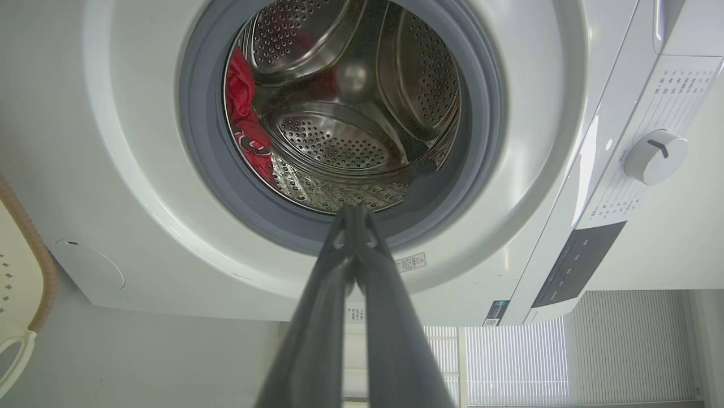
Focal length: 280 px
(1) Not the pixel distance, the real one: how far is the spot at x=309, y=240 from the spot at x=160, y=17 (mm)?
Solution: about 292 mm
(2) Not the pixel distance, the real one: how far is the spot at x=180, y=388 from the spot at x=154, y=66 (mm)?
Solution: about 859 mm
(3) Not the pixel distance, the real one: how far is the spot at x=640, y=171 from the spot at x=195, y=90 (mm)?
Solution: about 475 mm
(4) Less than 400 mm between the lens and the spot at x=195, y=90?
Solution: yes
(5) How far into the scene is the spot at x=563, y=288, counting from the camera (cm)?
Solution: about 40.9 cm
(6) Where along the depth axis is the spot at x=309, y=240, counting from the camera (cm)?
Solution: about 39.2 cm
